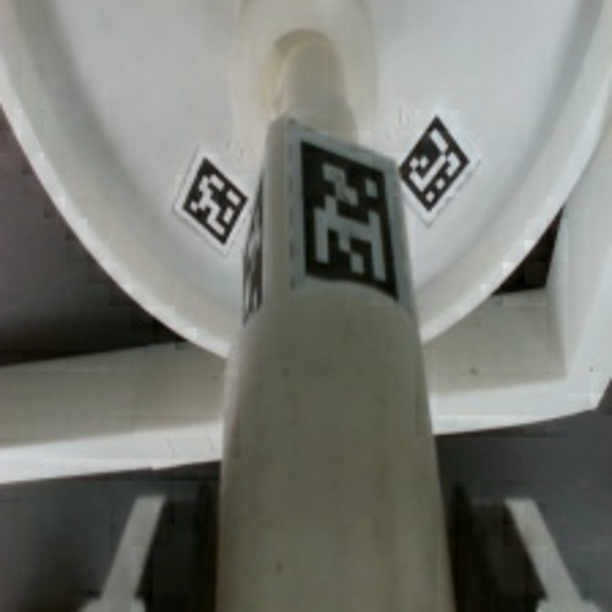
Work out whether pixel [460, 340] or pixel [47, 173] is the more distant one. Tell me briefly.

Pixel [460, 340] is the more distant one.

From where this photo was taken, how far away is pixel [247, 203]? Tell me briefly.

0.183 m, roughly.

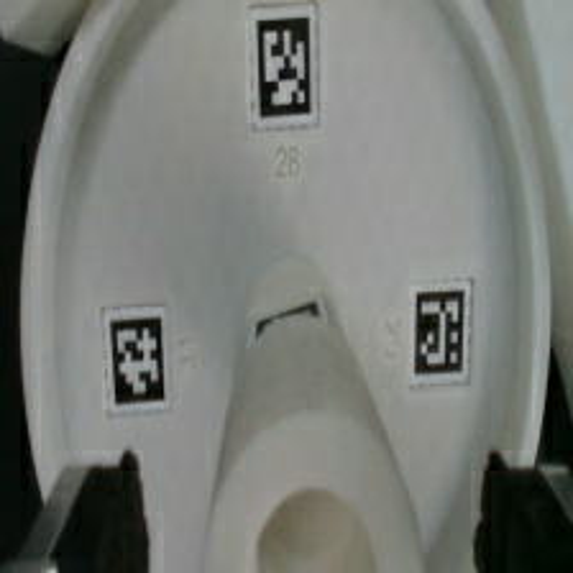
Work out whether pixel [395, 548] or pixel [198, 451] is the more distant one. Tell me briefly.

Pixel [198, 451] is the more distant one.

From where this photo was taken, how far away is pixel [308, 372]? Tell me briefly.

0.086 m, roughly.

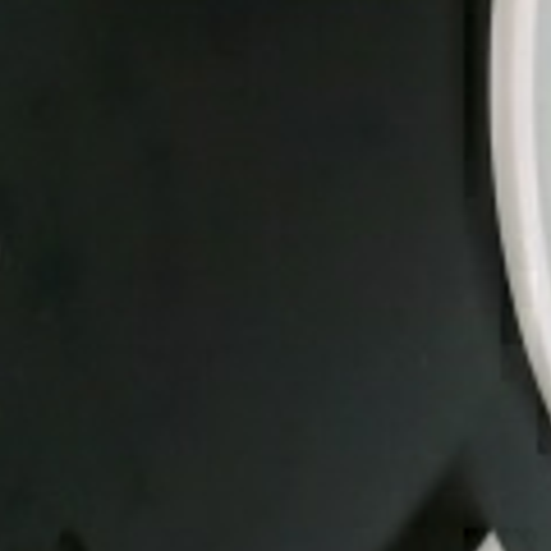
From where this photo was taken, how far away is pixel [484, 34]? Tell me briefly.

0.207 m, roughly.

